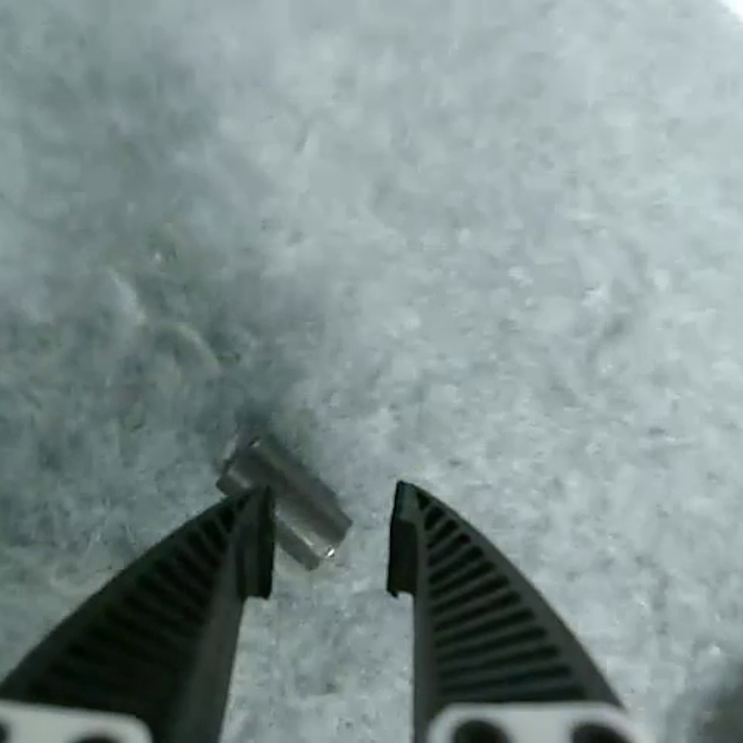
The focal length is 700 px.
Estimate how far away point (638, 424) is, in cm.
22.8
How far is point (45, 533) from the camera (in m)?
0.170
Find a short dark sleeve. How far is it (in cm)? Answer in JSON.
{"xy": [287, 499], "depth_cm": 17.5}
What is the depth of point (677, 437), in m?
0.230
